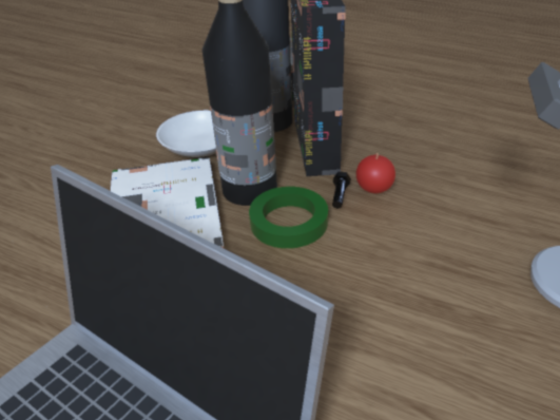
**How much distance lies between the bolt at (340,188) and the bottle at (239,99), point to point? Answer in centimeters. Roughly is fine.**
21 cm

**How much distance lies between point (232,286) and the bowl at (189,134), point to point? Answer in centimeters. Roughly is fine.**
60 cm

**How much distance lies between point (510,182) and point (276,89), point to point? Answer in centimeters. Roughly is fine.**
43 cm

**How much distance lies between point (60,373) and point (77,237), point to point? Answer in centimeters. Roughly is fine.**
15 cm

